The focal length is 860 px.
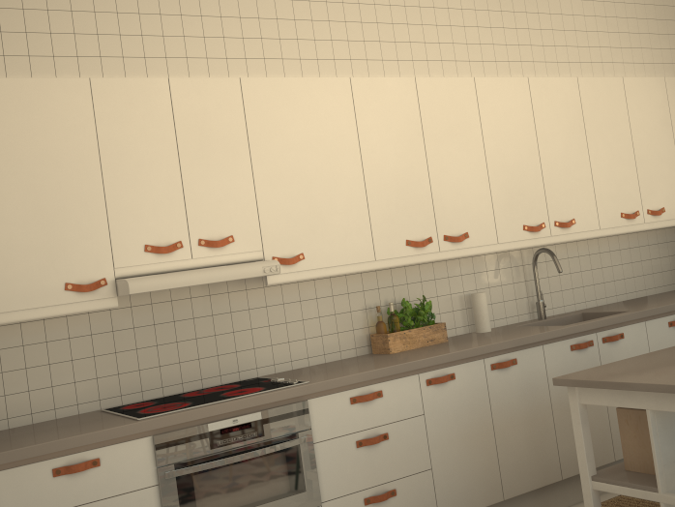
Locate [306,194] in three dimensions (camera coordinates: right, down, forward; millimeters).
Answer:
(-148, -276, 4031)

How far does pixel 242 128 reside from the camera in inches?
153

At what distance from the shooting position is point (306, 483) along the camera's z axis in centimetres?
364

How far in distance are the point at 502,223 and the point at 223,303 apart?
1.58m

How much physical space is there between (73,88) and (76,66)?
0.32ft

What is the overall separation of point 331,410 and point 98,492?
3.39ft

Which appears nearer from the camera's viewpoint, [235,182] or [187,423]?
[187,423]

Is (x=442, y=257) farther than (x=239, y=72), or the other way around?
(x=442, y=257)

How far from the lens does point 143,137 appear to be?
364 cm

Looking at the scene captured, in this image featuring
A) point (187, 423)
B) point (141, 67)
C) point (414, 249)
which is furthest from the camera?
point (414, 249)

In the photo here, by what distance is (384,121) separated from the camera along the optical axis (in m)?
4.30

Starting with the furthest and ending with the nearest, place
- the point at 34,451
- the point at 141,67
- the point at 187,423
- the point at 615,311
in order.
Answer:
the point at 615,311, the point at 141,67, the point at 187,423, the point at 34,451

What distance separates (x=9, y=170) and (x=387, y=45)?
1.98 metres

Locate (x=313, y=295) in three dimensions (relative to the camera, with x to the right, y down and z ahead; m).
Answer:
(-0.12, 0.21, 4.39)

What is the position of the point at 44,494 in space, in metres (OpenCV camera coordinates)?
(-1.05, 0.87, 3.11)

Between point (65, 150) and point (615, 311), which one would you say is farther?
point (615, 311)

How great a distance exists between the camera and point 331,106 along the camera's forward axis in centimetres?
414

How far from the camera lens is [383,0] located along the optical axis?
4367mm

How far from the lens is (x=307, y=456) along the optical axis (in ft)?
12.0

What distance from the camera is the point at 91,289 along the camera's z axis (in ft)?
11.4

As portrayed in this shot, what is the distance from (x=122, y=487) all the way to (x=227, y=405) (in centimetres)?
50

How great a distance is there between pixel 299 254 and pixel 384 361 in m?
0.66

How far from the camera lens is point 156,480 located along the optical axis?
3.33m
